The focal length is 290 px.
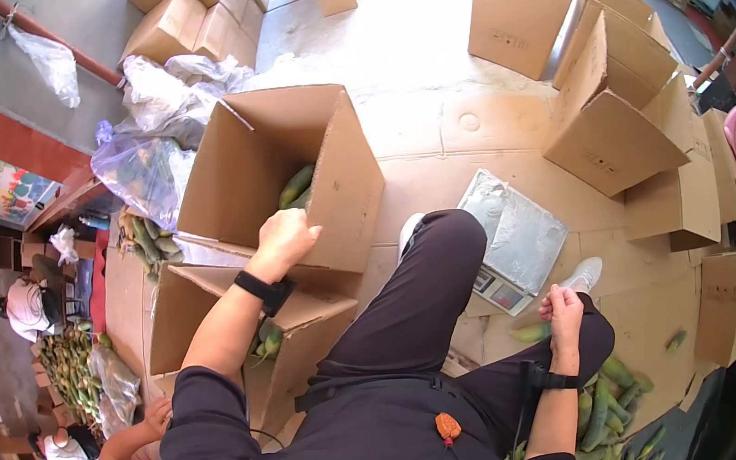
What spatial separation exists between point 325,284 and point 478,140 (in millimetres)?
703

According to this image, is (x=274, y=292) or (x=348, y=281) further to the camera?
(x=348, y=281)

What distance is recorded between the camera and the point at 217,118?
21.42 inches

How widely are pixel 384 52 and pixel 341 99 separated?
80.6 cm

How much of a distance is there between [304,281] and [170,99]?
2.525 feet

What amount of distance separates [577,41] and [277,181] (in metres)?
1.132

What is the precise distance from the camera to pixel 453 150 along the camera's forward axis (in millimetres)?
902

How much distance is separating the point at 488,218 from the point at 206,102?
1053 mm

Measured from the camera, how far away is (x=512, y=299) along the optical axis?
738mm

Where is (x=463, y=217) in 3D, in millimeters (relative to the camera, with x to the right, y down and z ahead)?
(150, -19, 431)

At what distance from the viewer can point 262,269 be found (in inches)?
13.36

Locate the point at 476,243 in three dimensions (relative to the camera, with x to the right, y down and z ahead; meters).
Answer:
(0.170, 0.022, 0.423)

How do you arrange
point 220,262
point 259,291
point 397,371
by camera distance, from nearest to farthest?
point 259,291 → point 397,371 → point 220,262

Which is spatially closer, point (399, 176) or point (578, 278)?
point (578, 278)

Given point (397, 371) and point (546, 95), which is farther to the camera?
point (546, 95)

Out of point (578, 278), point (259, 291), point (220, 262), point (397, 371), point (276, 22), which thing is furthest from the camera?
point (276, 22)

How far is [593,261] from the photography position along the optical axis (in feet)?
2.367

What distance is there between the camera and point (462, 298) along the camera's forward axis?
44.1 centimetres

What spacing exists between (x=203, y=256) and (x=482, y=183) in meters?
0.877

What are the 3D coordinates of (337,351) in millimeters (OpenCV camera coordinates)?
(-52, 209, 455)

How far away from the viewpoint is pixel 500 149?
88.3cm

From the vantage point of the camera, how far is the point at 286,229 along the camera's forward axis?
382 millimetres

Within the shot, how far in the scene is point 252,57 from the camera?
46.12 inches
